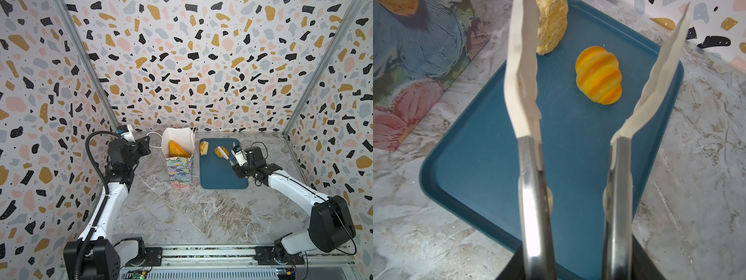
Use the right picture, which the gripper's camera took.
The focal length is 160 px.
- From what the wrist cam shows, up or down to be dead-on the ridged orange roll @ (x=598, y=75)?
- Up.
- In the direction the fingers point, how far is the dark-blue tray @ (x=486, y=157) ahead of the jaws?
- 12.0 cm.
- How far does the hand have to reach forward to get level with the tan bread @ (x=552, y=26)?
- 20.5 cm.
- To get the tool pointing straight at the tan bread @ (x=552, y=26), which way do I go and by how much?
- Left by 3.6 cm, up by 12.1 cm.
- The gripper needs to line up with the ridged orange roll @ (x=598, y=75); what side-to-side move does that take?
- Right by 2.8 cm.
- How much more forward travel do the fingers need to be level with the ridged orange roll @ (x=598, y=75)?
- 16.7 cm.
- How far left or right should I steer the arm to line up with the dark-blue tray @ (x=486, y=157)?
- Left by 12.6 cm.
